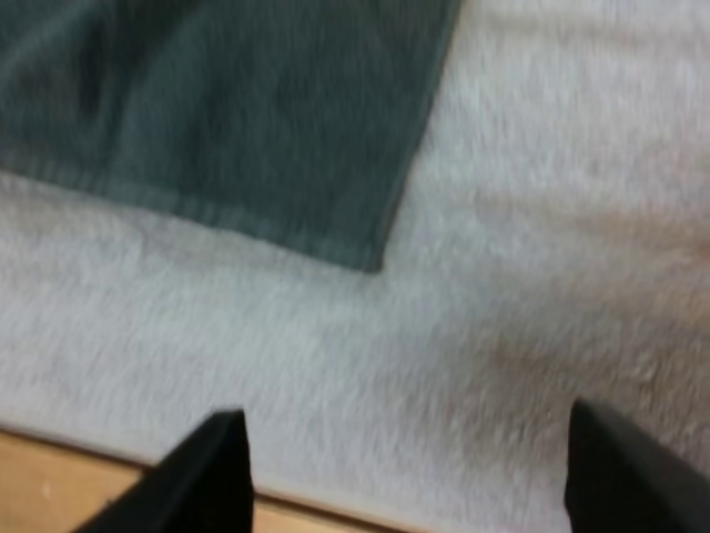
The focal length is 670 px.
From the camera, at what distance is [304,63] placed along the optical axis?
0.308 metres

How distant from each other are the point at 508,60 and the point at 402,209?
75 mm

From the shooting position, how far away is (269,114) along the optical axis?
312 millimetres

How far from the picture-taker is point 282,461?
0.301 metres

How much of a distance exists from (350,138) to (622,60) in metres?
0.115

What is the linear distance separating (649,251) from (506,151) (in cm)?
6.8

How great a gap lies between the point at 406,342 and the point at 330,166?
0.281ft

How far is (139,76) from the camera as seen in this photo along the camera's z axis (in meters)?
0.333

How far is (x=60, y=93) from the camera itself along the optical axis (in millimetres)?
348

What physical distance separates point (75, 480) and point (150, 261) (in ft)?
0.363

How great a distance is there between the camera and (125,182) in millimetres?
333

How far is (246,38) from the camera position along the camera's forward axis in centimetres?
31.6

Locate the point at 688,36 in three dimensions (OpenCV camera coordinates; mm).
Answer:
(125, -93, 262)

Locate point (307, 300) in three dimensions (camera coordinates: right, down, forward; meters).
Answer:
(-0.025, 0.010, 0.301)

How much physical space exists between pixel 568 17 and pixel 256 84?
139 mm

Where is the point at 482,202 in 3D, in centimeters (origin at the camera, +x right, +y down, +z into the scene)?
(4.9, -3.1, 28.0)

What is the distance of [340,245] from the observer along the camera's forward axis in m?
0.297

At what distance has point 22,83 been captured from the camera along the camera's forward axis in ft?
1.170
